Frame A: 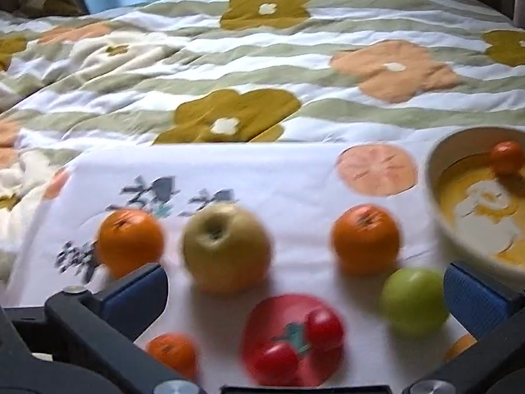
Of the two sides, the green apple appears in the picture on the right.
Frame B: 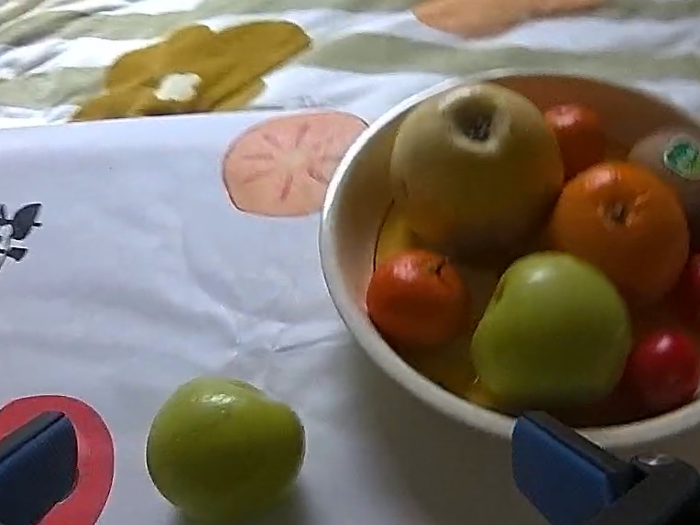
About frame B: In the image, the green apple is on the left.
